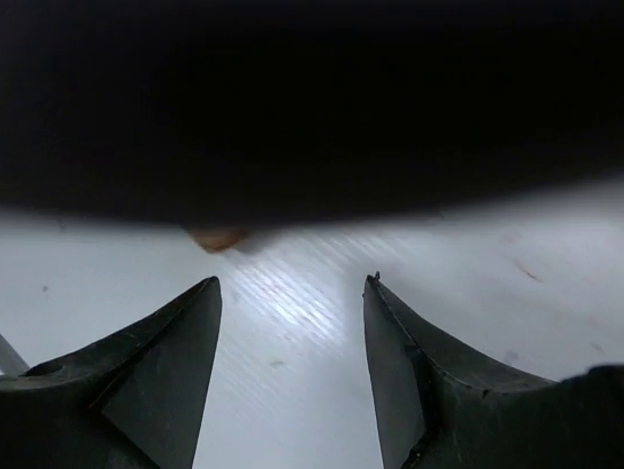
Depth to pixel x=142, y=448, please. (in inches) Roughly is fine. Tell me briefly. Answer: The distance from the camera to pixel x=142, y=448 is 3 inches.
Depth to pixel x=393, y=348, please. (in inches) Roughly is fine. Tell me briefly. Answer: The distance from the camera to pixel x=393, y=348 is 4 inches.
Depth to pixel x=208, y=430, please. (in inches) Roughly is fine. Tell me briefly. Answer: The distance from the camera to pixel x=208, y=430 is 9 inches.
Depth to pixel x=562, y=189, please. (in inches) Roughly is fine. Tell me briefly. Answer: The distance from the camera to pixel x=562, y=189 is 7 inches.
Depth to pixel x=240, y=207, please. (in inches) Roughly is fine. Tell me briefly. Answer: The distance from the camera to pixel x=240, y=207 is 9 inches.
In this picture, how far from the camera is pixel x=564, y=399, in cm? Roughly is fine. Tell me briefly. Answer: Looking through the camera, pixel x=564, y=399 is about 4 centimeters away.
